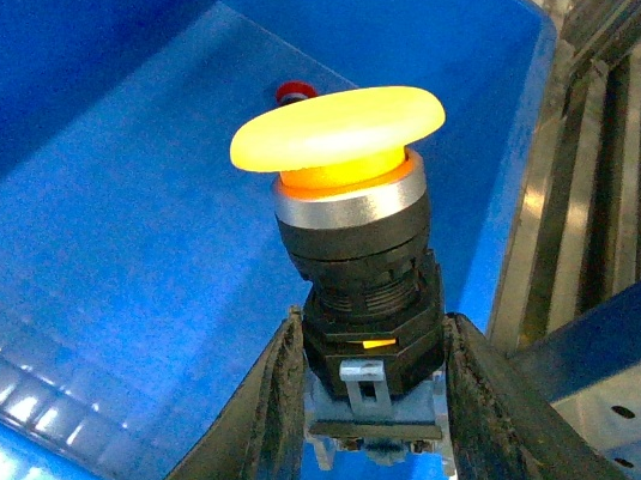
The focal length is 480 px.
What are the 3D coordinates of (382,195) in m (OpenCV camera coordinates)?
(0.011, -0.008, 0.082)

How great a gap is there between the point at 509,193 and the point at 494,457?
0.22 meters

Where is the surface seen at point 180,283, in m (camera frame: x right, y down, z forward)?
(-0.103, 0.032, 0.358)

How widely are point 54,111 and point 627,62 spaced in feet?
2.69

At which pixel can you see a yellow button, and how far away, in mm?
[343, 138], 78 mm

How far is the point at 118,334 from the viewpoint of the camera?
1.065 feet

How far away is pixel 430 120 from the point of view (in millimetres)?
82

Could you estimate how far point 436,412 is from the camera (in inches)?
3.71

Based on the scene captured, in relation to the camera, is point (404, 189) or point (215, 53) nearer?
point (404, 189)

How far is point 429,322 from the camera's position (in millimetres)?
92

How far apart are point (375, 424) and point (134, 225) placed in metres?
0.32

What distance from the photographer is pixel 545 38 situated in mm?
387

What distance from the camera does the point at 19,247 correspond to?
0.33 meters

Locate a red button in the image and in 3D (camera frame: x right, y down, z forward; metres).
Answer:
(295,91), at (-0.025, -0.147, 0.469)

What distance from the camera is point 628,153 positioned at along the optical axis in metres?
0.61

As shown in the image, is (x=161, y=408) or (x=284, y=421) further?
(x=161, y=408)

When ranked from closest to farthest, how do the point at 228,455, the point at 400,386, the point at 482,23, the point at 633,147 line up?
the point at 228,455
the point at 400,386
the point at 482,23
the point at 633,147

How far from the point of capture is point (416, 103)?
0.269 feet

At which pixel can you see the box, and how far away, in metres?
(134,235), 0.365 metres

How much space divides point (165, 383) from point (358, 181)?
279 millimetres
